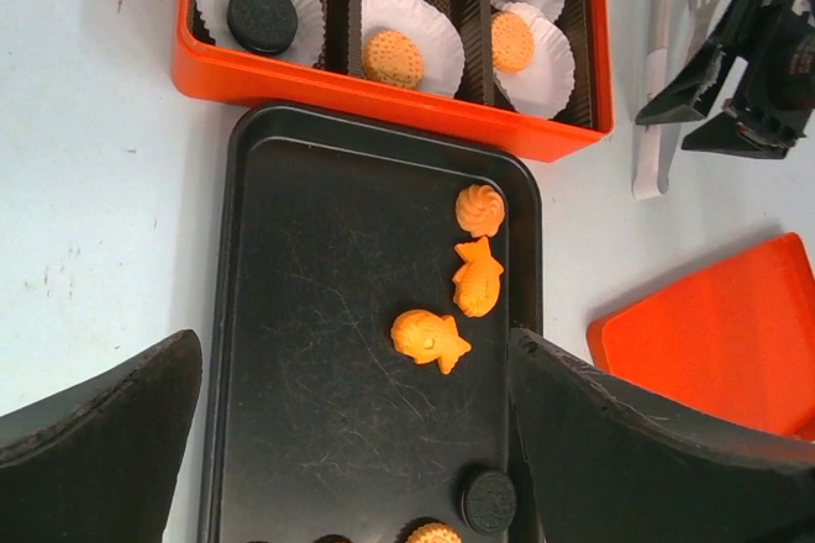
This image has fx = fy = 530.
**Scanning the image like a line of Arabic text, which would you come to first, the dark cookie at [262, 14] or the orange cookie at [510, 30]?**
The orange cookie.

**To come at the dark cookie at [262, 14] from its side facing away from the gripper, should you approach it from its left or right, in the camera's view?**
Left.

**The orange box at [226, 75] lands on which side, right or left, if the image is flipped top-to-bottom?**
Left.

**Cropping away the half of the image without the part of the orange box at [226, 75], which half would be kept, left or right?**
Left.

